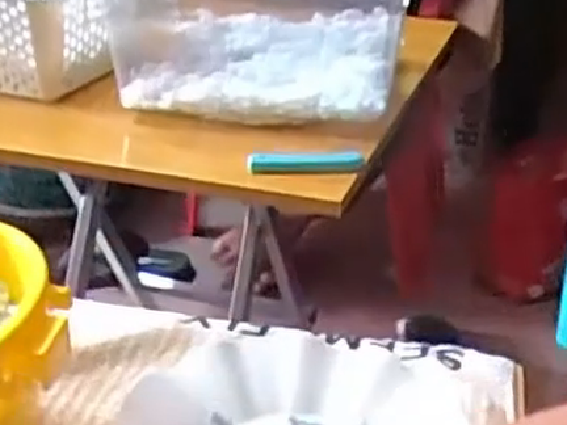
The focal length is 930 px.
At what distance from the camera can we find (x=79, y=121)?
90.4 cm

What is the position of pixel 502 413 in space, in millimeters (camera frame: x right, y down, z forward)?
(116, 106, 505)

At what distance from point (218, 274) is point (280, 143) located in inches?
27.72

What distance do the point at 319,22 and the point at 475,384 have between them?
0.614m

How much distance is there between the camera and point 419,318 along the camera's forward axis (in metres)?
1.491

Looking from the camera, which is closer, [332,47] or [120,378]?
[120,378]

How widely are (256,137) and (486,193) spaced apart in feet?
2.452

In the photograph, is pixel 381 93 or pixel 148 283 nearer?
pixel 381 93

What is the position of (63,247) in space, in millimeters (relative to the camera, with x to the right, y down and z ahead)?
(-388, 61, 1653)

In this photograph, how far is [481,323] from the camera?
1.527 m

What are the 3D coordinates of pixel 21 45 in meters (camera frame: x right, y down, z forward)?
(-0.259, -0.165, 0.910)

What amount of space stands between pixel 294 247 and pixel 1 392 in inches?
47.31

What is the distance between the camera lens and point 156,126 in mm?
889

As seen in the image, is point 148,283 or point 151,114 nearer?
point 151,114

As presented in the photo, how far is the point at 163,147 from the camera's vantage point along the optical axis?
86.5cm

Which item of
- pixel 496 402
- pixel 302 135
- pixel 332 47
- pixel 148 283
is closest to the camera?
pixel 496 402

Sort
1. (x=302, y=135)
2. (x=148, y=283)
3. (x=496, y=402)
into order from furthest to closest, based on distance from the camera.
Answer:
(x=148, y=283) → (x=302, y=135) → (x=496, y=402)

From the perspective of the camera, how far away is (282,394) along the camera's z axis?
20.08 inches

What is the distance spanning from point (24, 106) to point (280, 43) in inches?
11.59

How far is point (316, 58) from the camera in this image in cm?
101.3

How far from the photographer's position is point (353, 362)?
1.754 feet

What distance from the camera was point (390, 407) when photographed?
50.2 cm

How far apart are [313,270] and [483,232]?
297 mm
